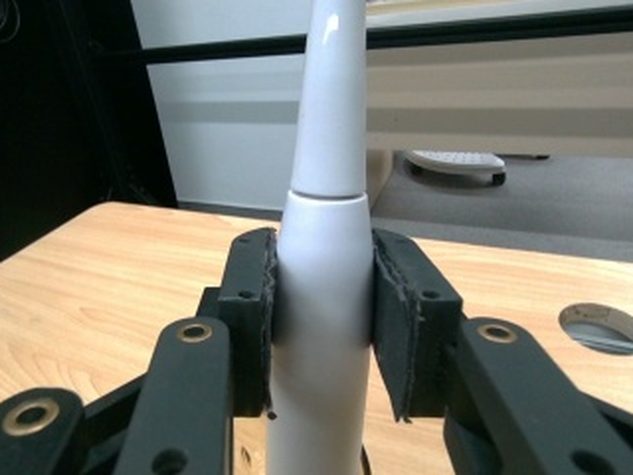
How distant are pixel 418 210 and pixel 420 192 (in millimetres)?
146

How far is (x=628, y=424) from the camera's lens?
6.6cm

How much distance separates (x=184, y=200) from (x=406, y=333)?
5.708 feet

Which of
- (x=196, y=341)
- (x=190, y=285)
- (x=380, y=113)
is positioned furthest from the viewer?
(x=380, y=113)

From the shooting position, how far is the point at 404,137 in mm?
1323

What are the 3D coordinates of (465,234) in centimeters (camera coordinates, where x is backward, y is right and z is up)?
(-144.4, 48.3, 1.0)

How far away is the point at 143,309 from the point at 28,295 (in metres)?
0.129

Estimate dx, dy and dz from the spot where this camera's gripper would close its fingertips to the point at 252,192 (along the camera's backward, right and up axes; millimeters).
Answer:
(-1465, -240, 171)

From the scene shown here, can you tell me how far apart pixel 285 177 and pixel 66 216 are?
75.2 centimetres

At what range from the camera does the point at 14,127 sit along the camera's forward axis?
45.80 inches

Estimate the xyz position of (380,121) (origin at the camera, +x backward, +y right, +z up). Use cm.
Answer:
(-132.2, 19.2, 35.1)

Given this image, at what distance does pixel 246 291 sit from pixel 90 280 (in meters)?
0.382

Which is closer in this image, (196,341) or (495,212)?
(196,341)

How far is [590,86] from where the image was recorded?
1.083 meters

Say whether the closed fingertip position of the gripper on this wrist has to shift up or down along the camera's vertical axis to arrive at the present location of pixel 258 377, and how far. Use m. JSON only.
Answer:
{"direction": "down", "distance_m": 0.019}

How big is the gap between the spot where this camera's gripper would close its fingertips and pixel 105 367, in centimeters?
25.7

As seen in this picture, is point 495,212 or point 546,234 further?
point 495,212

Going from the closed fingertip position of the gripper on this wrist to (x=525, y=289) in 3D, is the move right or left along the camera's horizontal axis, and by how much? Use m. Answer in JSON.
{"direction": "right", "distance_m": 0.158}

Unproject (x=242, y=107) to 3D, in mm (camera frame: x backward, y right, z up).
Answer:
(-1418, -249, 433)

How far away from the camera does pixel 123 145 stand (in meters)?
1.409

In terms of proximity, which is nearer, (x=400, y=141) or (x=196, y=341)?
(x=196, y=341)

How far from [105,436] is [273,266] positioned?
0.149ft

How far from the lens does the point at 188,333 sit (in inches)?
2.79

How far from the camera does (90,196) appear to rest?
56.91 inches

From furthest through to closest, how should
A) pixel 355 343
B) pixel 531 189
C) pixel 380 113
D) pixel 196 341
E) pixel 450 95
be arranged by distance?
pixel 531 189 > pixel 380 113 > pixel 450 95 > pixel 355 343 > pixel 196 341

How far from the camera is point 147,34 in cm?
136.6

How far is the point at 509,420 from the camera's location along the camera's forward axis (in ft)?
0.183
